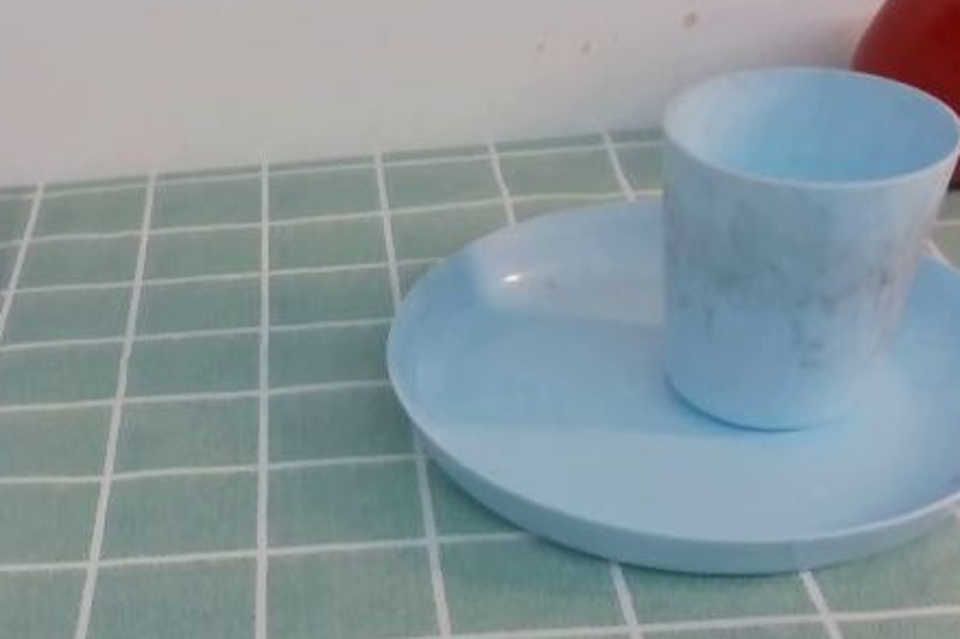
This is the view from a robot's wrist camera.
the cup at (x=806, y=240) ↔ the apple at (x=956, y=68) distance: 14.4 cm
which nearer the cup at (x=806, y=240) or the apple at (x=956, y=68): The cup
